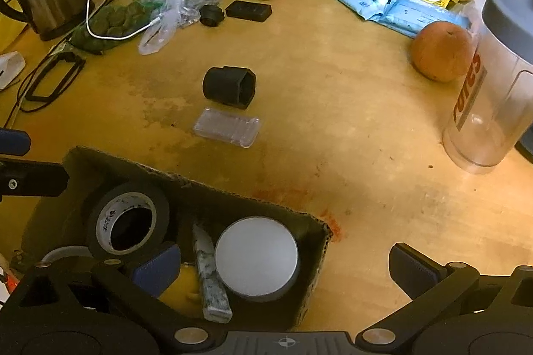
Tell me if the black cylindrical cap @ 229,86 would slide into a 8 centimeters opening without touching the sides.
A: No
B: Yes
B

